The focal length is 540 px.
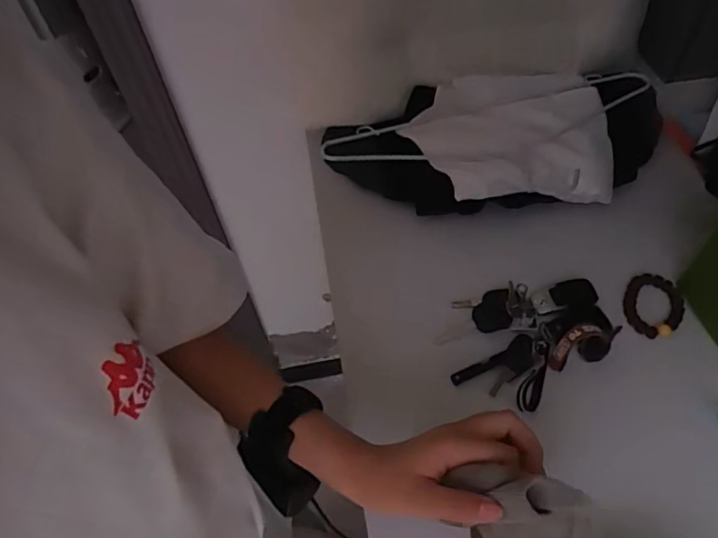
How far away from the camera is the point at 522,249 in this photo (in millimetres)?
643

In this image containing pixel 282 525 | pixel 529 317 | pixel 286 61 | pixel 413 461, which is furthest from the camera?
pixel 286 61

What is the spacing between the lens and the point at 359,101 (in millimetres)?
750

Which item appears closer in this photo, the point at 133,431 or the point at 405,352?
the point at 133,431

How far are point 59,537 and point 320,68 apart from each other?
2.110 ft

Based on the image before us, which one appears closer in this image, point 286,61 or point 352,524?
point 286,61

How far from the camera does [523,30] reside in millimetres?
714

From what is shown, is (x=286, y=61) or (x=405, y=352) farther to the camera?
(x=286, y=61)

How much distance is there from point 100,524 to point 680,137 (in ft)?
2.618

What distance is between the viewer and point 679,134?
0.726m

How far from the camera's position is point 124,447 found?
0.835 feet

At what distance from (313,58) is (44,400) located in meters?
0.610

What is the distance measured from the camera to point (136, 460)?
261 millimetres

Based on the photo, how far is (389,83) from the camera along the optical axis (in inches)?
28.11

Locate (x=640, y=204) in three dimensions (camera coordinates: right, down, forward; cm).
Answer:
(36.3, -8.3, 66.4)

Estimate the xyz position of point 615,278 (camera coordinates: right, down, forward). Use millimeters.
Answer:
(301, 11, 606)

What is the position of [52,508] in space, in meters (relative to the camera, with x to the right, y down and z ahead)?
(-0.120, 0.095, 0.224)

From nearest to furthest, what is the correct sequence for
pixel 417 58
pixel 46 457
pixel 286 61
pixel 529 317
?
pixel 46 457, pixel 529 317, pixel 417 58, pixel 286 61

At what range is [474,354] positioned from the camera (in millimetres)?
564

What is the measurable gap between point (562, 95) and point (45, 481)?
2.297ft

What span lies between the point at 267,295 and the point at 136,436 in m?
0.623

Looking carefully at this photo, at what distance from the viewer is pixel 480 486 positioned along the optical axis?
32.5cm

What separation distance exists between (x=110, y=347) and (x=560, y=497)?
0.821ft
